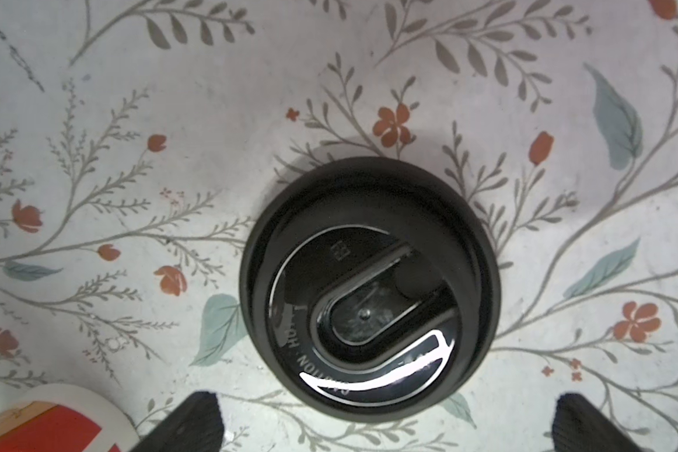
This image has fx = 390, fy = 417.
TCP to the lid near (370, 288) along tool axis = 0.037 m.
